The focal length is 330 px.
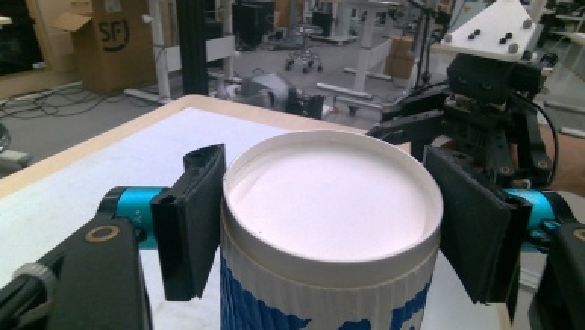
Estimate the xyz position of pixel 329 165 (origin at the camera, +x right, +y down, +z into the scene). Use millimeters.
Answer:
(12, 0, 106)

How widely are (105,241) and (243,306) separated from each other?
3.8 cm

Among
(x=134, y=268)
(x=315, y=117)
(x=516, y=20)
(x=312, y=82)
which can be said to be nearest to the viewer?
(x=134, y=268)

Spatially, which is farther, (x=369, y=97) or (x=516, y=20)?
(x=369, y=97)

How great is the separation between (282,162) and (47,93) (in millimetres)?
2882

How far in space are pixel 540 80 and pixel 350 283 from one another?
0.226 m

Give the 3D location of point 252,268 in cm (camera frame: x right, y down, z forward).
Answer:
(-0.9, 2.5, 7.8)

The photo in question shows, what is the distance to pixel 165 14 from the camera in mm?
2110

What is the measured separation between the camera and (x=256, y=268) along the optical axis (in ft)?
0.253

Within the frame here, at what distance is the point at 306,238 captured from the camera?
0.263ft

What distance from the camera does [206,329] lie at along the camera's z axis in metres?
0.249

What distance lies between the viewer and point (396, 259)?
2.84 inches

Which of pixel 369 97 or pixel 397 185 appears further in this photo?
pixel 369 97

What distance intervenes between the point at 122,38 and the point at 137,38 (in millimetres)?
116

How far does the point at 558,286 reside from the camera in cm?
6.5

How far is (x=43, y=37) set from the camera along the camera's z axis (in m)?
2.283

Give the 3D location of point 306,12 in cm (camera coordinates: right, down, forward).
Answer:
(21.9, -230.0, 494.8)

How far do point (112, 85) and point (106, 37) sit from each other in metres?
0.331

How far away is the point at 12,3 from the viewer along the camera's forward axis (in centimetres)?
210.1

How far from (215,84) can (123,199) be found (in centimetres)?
246.7

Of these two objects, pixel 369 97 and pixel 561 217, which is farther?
pixel 369 97

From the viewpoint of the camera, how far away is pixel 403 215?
0.087 m

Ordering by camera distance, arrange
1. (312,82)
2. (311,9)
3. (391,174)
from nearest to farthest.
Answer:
(391,174) < (312,82) < (311,9)
